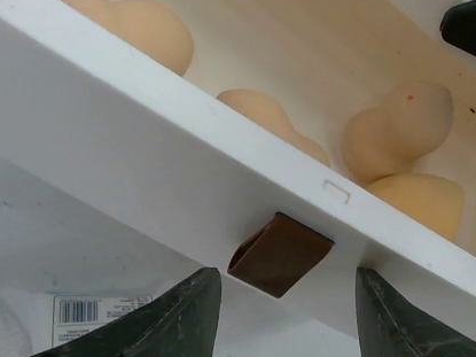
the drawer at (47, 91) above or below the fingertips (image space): above
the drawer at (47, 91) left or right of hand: left
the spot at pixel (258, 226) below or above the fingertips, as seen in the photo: above
